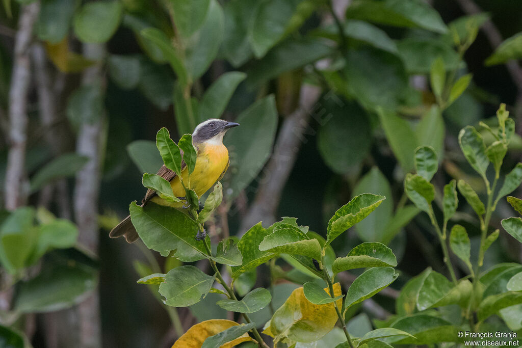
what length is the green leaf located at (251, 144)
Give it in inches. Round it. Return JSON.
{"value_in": 6}
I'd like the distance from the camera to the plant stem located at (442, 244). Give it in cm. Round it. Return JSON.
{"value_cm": 83}
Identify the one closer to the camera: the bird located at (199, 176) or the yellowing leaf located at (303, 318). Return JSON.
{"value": "yellowing leaf"}
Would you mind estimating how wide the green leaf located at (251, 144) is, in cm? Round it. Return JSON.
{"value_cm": 6}
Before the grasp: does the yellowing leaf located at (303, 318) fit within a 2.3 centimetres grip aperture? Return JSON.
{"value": false}
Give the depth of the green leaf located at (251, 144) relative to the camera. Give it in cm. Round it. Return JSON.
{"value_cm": 98}
